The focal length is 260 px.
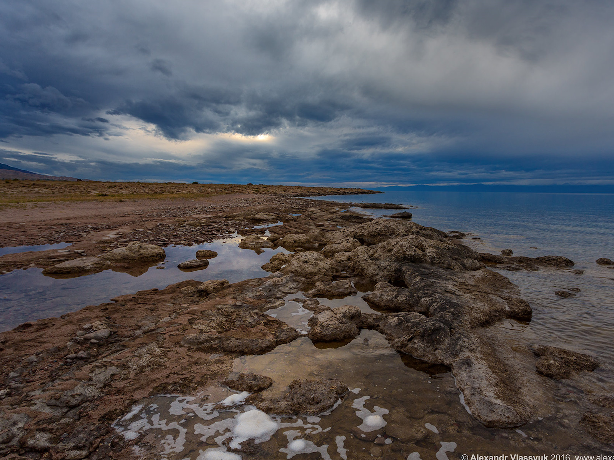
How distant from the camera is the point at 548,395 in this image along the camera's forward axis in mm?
5035

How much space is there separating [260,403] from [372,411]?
2.09 m

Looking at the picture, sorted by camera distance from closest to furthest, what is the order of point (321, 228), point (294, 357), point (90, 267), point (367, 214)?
1. point (294, 357)
2. point (90, 267)
3. point (321, 228)
4. point (367, 214)

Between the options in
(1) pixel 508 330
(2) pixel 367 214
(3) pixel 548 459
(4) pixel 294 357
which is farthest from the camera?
(2) pixel 367 214

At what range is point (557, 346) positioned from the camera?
6999 mm

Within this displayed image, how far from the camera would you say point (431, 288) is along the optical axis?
31.6 ft

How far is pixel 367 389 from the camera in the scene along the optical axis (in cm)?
526

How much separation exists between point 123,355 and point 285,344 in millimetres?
3629

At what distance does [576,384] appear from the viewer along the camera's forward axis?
5333 millimetres

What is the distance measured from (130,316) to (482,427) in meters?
9.02

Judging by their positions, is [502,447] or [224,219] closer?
[502,447]

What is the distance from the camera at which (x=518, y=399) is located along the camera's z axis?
489 centimetres

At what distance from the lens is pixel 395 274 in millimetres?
11345

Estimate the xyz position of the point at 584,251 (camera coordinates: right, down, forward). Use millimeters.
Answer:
(22466, 1778, 19463)

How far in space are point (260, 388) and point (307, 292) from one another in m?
5.15

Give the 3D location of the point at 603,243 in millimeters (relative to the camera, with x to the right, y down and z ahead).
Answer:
(27653, 1335, 22345)

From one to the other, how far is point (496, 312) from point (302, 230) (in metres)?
16.2

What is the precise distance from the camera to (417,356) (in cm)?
636

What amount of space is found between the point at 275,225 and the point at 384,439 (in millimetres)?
22815

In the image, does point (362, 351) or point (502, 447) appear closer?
point (502, 447)

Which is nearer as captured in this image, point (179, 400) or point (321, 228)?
point (179, 400)

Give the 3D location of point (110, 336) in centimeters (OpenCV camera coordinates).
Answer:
(-489, 269, 690)

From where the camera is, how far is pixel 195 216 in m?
27.4
